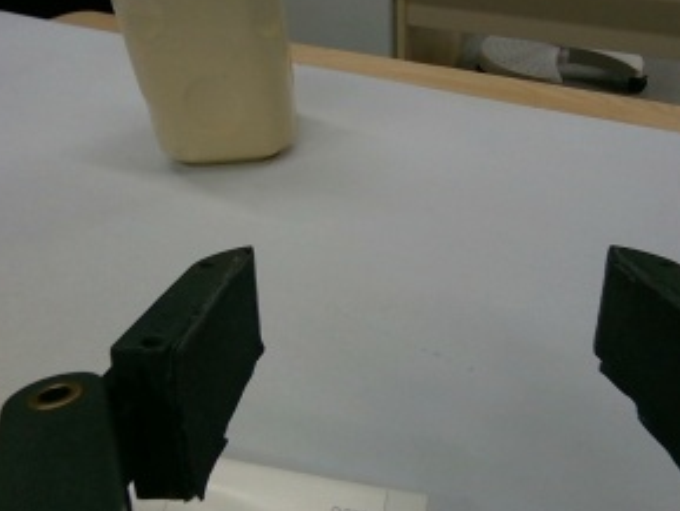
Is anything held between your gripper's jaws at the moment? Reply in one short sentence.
No, the jaws are open with nothing held between them.
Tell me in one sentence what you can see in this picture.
My two dark gripper fingers are spread over a light-coloured table with a wooden edge, with a cream container towards the back and part of a white object near the bottom.
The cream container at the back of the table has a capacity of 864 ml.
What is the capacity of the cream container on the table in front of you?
864 ml
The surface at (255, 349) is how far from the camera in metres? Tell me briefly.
The depth of the surface at (255, 349) is 0.098 meters.
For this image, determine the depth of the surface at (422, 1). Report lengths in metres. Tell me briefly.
In this image, the depth of the surface at (422, 1) is roughly 1.373 meters.
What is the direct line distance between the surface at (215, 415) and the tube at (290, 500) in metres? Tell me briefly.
The surface at (215, 415) and the tube at (290, 500) are 0.075 meters apart.
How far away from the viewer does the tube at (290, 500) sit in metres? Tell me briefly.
The z-distance from the camera to the tube at (290, 500) is 0.142 meters.
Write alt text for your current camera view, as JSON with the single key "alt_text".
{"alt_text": "Open dark gripper jaws above a pale tabletop, with a cream-coloured container standing behind and a white object partly visible at the bottom edge."}
